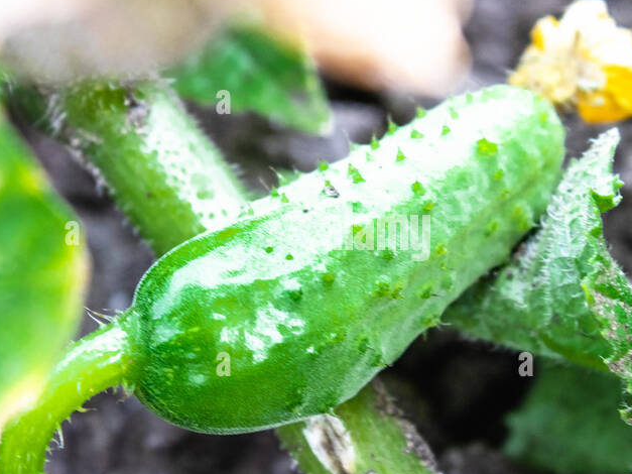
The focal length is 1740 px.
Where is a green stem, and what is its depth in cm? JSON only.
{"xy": [322, 448], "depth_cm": 21.1}
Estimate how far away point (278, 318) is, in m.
0.193
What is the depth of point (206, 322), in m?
0.194
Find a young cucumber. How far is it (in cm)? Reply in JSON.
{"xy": [341, 266], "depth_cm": 19.6}
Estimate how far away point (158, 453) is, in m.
0.253
